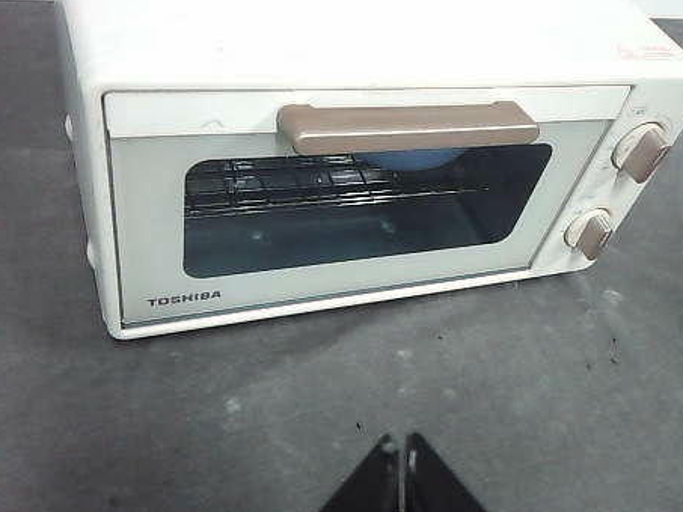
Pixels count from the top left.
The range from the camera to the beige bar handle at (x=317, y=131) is 30.6cm.
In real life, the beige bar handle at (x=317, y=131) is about 13.2cm long.
